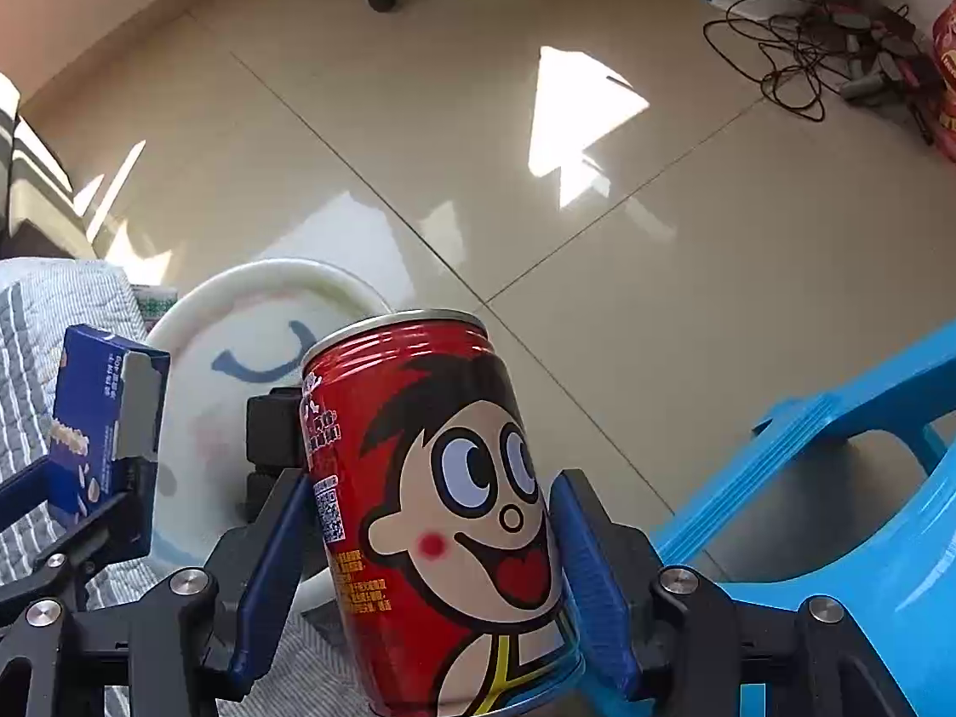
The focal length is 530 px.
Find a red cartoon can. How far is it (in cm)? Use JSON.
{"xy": [443, 560], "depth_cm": 9.1}
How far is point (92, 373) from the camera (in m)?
0.18
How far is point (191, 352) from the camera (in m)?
0.30
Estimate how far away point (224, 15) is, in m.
1.09
